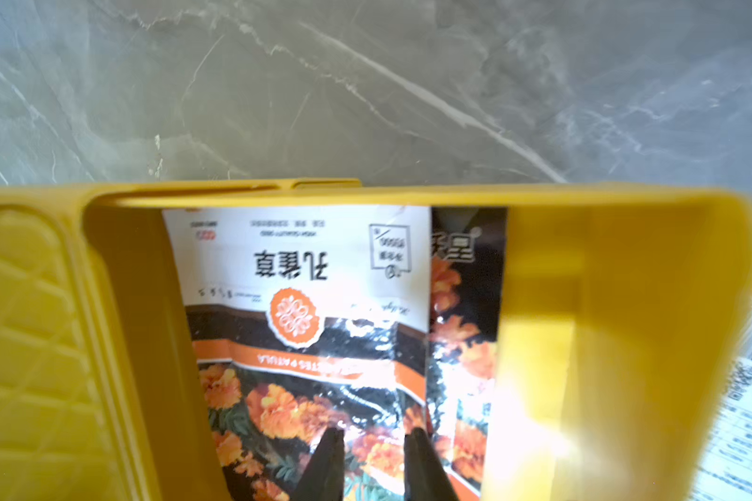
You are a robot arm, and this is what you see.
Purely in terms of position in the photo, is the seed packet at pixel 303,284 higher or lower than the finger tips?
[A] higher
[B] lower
[A] higher
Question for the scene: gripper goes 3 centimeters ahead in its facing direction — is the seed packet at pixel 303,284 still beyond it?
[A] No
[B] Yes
[B] Yes
